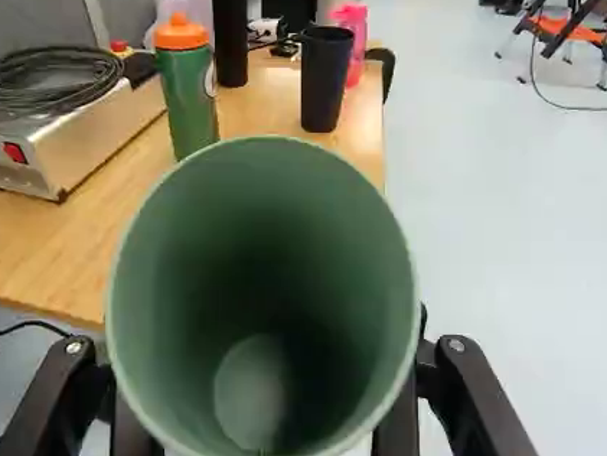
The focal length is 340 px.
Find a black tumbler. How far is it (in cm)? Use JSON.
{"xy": [328, 84], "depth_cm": 56.8}
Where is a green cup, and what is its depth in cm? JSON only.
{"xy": [263, 302], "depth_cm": 18.0}
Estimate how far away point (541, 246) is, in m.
1.360
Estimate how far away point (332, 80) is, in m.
0.563
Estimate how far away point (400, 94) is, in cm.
248.5
